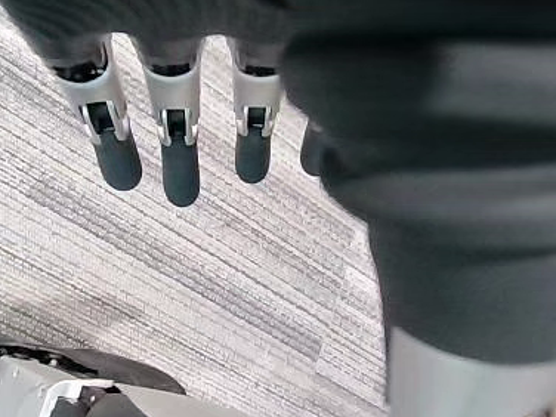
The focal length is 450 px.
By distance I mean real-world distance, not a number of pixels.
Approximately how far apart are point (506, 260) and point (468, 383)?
1.7 centimetres

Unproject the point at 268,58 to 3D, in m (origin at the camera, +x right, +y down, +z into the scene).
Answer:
(-0.003, -0.042, 0.131)

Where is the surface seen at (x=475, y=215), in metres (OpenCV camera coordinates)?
(0.020, 0.001, 0.048)

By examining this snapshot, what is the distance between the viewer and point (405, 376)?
0.061 meters

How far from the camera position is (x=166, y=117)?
14.5 centimetres

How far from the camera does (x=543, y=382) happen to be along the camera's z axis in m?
0.056

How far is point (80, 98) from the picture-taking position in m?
0.125

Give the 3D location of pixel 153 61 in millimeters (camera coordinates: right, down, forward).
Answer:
(-28, -33, 100)

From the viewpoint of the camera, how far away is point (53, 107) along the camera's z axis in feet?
1.409

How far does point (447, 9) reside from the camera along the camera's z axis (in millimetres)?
46

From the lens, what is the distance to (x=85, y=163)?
1.408ft

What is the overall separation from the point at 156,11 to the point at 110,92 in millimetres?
63

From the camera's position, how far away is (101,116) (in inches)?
5.28

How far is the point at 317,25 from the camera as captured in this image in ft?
0.170

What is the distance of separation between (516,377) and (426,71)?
37mm

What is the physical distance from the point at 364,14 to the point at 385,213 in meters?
0.021
